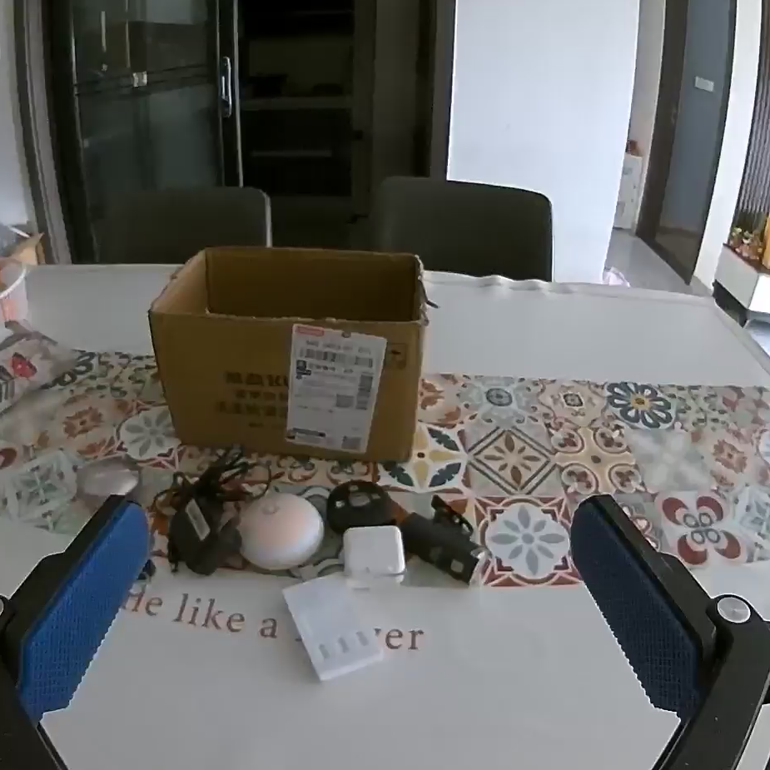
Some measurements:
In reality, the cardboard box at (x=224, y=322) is 23.0 cm wide.
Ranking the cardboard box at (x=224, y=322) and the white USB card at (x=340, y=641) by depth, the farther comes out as the cardboard box.
